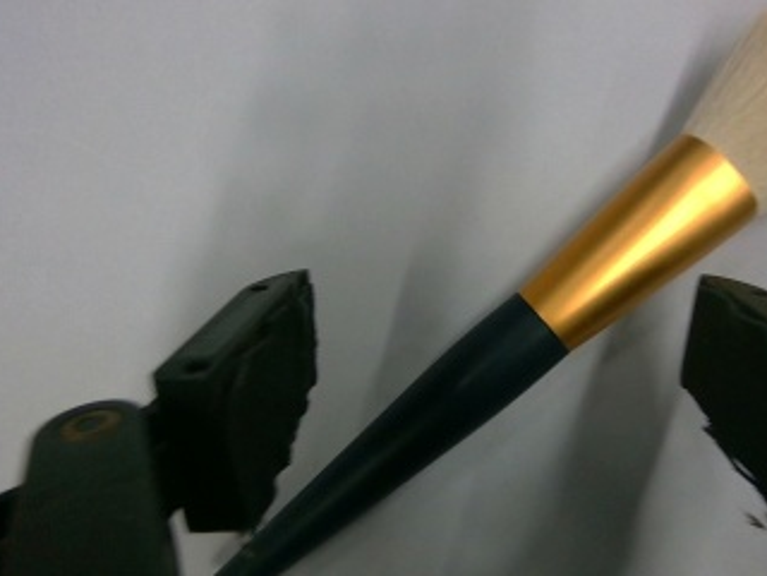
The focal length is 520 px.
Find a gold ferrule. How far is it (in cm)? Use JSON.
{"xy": [684, 207], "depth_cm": 9.9}
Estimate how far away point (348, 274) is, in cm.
12.6
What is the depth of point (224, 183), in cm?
13.1
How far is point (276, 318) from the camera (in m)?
0.082
